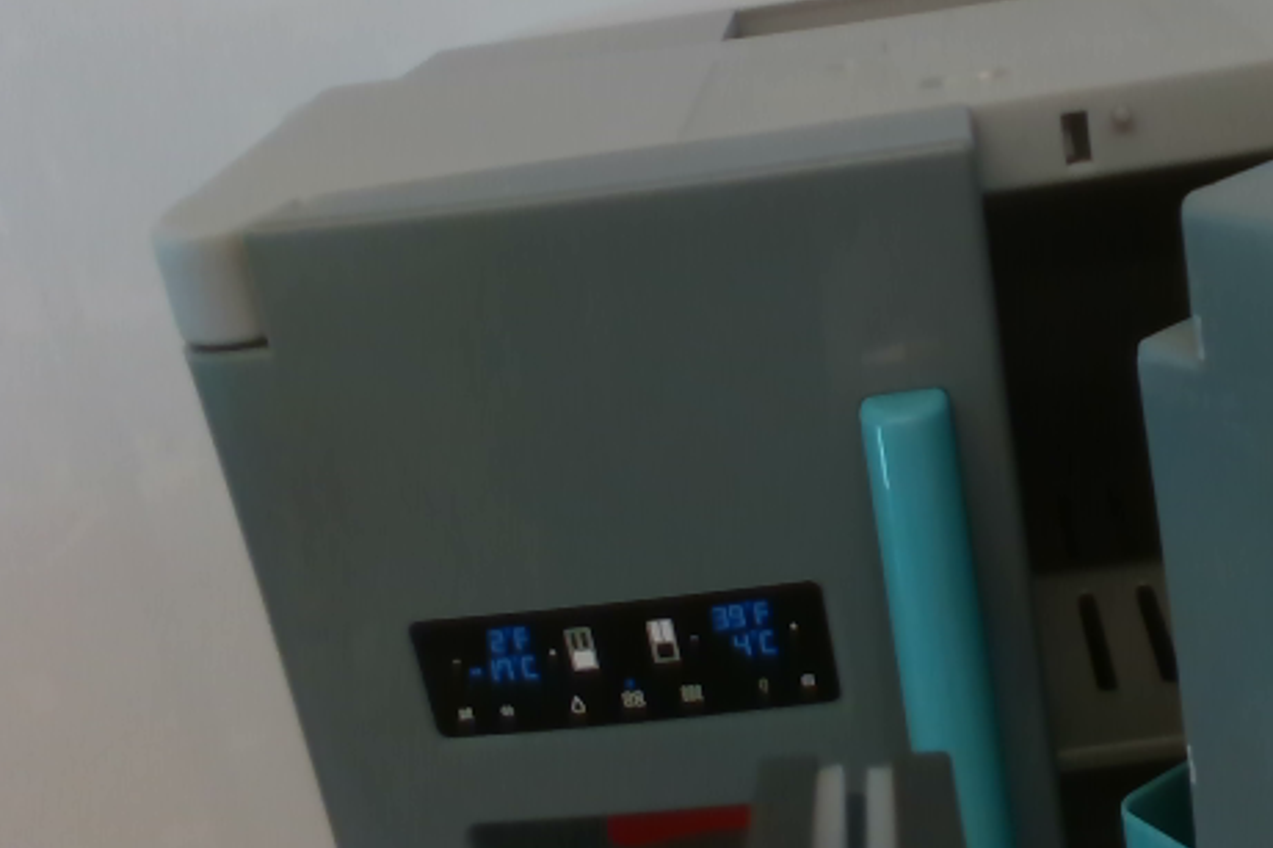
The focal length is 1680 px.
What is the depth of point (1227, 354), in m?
0.249
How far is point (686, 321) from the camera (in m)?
0.307
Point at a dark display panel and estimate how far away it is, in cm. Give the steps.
Pixel: (628, 656)
Edge pixels: (425, 682), (829, 641)
Size in the image = √((829 - 425)² + (682 - 641)²) = 406 px
Real size ≈ 7.9 cm
Depth = focal length · real size / size in the image = 1680 · 7.9 / 406 = 32.7 cm
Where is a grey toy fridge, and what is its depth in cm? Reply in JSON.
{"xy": [791, 139], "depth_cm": 31.5}
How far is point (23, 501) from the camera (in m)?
0.544
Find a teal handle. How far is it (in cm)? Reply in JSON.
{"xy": [934, 636], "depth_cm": 31.2}
